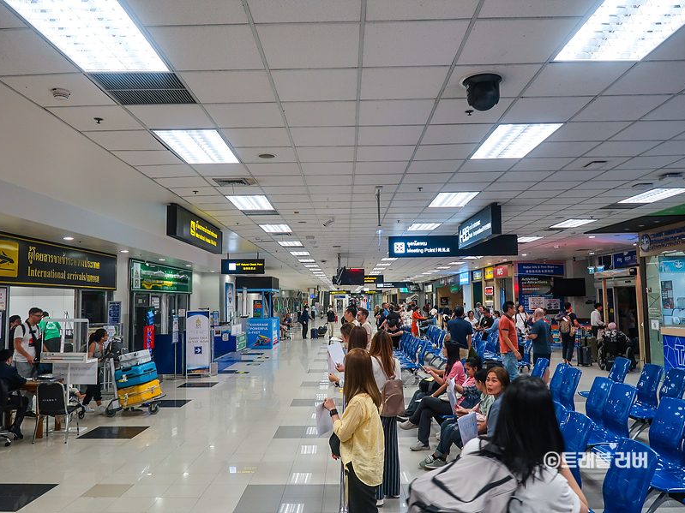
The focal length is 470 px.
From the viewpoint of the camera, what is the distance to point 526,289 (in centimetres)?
1972

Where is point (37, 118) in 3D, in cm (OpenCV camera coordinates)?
(-271, -123, 418)

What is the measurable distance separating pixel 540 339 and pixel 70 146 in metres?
7.70

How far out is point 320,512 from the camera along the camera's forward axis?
12.5ft

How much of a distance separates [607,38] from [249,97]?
2580 millimetres

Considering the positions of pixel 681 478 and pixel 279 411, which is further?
pixel 279 411

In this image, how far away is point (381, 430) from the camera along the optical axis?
9.77 feet

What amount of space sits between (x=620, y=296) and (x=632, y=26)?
1417 cm

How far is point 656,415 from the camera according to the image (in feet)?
12.8

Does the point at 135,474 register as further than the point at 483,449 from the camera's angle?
Yes

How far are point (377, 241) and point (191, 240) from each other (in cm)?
646

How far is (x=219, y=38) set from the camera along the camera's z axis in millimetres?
2966

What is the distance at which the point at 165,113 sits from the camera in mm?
4134

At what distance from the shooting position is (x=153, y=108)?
401 centimetres

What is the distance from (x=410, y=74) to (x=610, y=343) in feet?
34.6

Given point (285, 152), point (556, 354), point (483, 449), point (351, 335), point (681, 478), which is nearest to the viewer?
point (483, 449)

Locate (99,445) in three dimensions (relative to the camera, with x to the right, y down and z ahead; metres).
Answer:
(-3.03, 2.36, 5.86)

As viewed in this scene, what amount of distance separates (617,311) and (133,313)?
14118mm

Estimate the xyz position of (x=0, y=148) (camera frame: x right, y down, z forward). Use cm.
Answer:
(-358, -113, 491)

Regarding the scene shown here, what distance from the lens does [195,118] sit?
168 inches

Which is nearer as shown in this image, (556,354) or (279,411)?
(279,411)

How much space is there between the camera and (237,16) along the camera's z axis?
8.92ft

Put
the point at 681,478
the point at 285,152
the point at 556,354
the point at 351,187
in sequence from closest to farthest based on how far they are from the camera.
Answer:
the point at 681,478, the point at 285,152, the point at 351,187, the point at 556,354
